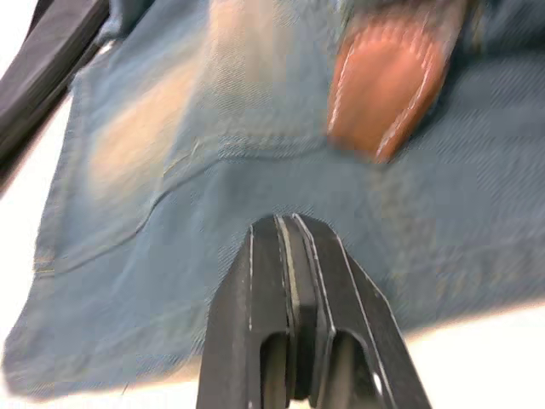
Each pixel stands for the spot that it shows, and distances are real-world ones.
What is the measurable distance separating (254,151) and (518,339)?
8.8 centimetres

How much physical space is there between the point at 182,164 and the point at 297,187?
0.048 m

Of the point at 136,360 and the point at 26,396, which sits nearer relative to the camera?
the point at 136,360

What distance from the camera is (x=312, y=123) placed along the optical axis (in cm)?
11.4

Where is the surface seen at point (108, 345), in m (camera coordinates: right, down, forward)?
(-0.058, 0.051, 0.118)

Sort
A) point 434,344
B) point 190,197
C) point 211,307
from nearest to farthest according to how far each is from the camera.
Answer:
1. point 211,307
2. point 434,344
3. point 190,197

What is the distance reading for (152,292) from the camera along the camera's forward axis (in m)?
0.114

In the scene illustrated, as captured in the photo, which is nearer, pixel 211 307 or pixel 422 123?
pixel 211 307

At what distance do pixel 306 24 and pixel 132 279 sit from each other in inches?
4.94

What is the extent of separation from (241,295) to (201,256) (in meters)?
0.052

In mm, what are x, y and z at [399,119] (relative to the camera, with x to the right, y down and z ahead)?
(39, -25, 103)

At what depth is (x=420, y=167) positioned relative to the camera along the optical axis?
0.294ft

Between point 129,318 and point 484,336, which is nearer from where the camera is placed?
point 484,336

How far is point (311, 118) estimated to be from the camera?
116mm

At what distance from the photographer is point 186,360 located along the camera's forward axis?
0.098 meters

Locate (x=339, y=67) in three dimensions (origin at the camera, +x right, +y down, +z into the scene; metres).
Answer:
(0.022, -0.044, 0.111)

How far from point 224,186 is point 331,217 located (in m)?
0.039

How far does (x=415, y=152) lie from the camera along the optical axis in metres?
0.094

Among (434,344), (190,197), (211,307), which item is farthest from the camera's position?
(190,197)

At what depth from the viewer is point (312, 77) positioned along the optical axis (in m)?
0.134

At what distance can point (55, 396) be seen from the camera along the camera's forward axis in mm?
127

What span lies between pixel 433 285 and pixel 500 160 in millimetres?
34

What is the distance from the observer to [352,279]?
65 mm
